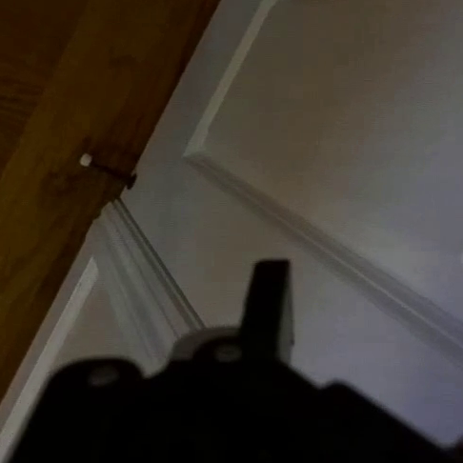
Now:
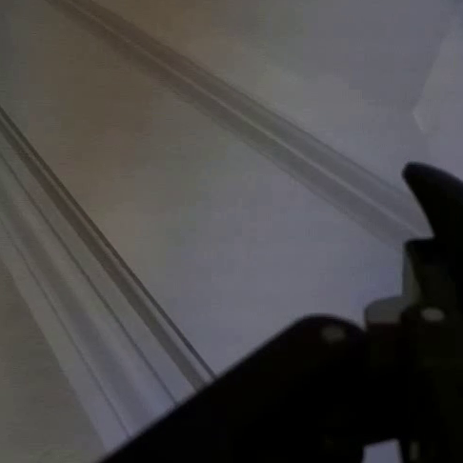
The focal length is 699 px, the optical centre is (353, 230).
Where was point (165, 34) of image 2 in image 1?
[295, 205]
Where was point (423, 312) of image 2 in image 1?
on the gripper
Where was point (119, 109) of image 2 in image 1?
[252, 259]
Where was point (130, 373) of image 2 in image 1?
hidden
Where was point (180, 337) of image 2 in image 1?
hidden
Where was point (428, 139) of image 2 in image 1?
out of view
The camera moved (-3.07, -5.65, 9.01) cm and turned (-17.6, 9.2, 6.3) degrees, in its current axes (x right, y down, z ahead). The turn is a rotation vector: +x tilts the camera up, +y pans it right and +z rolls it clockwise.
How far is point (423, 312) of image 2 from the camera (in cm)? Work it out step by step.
Match in image 1: it moves with the camera, so can't triangulate
Estimated depth ≈ 12.8 cm
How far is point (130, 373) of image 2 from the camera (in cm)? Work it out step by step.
Match in image 1: hidden, so can't triangulate
Estimated depth ≈ 37.0 cm
